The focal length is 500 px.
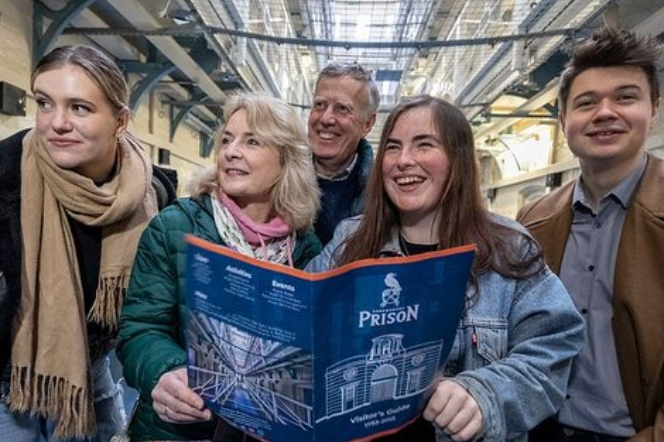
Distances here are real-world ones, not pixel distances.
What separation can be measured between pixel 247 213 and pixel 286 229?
0.11 metres

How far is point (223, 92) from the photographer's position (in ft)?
17.8

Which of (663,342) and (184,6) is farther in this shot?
(184,6)

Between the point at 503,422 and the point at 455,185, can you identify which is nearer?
the point at 503,422

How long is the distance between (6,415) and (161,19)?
2.95m

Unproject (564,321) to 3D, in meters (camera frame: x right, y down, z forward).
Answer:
(0.46, 0.20, 1.01)

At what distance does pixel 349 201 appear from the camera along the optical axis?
188 centimetres

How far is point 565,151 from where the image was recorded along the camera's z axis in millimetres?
6705

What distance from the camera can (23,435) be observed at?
3.97 feet

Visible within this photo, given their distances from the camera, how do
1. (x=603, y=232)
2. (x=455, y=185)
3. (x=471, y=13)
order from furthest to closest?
1. (x=471, y=13)
2. (x=603, y=232)
3. (x=455, y=185)

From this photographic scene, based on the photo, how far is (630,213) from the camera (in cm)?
131

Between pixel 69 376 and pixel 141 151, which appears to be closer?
pixel 69 376

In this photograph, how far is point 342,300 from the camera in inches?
28.7

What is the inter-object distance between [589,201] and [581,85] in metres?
0.31

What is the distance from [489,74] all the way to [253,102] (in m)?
2.87

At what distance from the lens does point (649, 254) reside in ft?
4.11

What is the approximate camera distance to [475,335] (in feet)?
3.34

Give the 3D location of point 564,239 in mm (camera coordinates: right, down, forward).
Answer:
(629, 55, 1400)

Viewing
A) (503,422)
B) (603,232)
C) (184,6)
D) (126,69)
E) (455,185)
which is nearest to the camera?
(503,422)

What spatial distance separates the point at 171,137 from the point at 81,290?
5906 mm

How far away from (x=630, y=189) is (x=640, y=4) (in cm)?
327

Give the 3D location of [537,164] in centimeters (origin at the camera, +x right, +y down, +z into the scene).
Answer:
(298, -80, 757)

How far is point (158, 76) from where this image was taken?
4610mm
